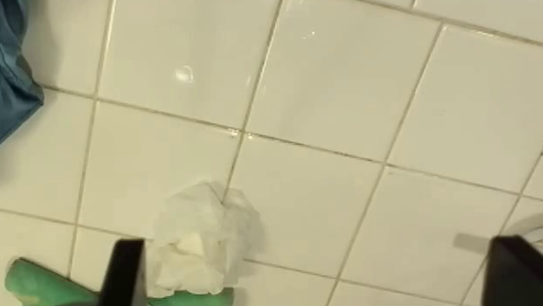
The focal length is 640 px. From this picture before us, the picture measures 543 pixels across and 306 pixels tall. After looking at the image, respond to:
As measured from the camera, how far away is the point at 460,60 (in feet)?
1.46

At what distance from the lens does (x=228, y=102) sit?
446 millimetres

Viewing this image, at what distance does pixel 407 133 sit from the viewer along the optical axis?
469 millimetres

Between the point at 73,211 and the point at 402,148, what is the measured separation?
0.25 meters

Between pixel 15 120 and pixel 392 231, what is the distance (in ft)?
0.97

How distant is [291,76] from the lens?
44.1 cm

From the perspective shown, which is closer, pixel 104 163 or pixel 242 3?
pixel 242 3

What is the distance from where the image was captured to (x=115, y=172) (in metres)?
0.46

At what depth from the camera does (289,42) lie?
0.43m

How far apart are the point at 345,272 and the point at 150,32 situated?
249mm

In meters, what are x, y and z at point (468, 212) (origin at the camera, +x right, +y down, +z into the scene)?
(0.149, 0.046, 0.504)

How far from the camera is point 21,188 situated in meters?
0.46

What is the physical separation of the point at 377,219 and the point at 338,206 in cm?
3.3

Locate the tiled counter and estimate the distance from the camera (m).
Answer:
(319, 204), 0.491 m

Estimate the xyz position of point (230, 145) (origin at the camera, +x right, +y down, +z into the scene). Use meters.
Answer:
(-0.030, -0.006, 0.461)

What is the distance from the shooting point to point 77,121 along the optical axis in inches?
17.45

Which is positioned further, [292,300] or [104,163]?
[292,300]
